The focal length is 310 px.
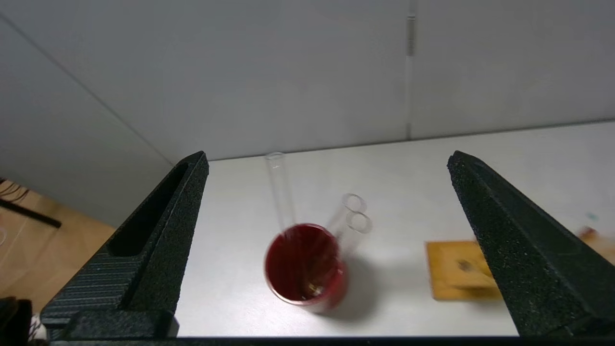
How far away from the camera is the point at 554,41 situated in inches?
12.30

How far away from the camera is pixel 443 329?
331 millimetres

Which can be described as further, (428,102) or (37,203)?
(37,203)

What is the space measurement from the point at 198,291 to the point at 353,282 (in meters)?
0.213

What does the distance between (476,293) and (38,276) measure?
195.6 centimetres

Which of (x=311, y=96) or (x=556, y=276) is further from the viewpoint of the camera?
(x=311, y=96)

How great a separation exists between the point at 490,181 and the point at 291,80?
0.312 meters

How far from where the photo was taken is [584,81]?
0.354m

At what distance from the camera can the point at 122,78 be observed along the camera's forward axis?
15.17 inches

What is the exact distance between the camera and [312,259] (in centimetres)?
36.1

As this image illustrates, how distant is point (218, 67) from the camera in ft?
1.198

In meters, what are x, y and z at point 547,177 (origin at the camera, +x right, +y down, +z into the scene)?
(0.306, 0.008, 0.385)

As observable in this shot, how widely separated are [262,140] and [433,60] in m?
0.267

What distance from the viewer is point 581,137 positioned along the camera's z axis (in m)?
0.399

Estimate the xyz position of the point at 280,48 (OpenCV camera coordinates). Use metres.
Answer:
(-0.026, -0.133, 0.339)

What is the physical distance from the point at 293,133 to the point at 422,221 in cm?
21.9

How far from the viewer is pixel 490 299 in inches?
13.02

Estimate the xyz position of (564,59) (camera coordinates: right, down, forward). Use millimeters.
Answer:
(280, -119, 330)

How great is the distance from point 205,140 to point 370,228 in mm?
289

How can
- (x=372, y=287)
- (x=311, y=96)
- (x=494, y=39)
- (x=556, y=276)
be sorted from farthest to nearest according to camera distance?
(x=311, y=96) > (x=372, y=287) > (x=494, y=39) > (x=556, y=276)

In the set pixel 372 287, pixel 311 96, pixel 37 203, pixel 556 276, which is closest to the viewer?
pixel 556 276

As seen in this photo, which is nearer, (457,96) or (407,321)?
(407,321)

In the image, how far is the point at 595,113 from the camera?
1.300ft
